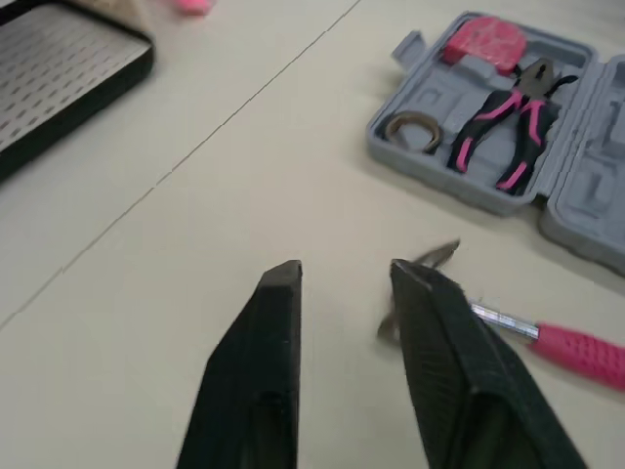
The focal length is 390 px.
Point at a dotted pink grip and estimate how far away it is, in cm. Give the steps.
Pixel: (582, 354)
Edges: (575, 371), (589, 335)
Apparent span = sqrt((589 - 575)**2 + (371 - 335)**2) = 39 px
Real span ~ 2.0 cm
Distance = focal length * real span / apparent span = 390 * 2.0 / 39 = 20.0 cm
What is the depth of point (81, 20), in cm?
37.0
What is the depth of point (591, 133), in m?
0.28
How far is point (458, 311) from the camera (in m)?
0.07
